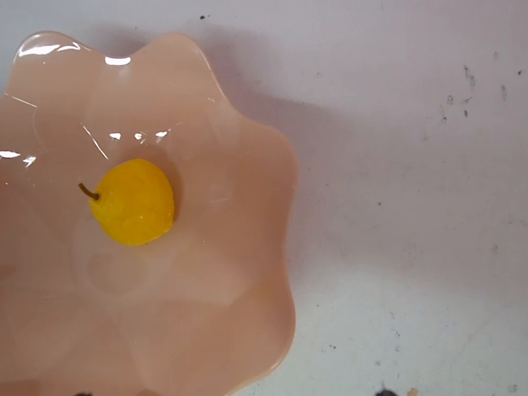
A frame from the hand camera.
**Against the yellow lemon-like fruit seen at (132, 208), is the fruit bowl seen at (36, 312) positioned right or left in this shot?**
Left.

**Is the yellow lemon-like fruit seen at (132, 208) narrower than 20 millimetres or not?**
No.

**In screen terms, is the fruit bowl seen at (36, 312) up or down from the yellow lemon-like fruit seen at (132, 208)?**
Down.

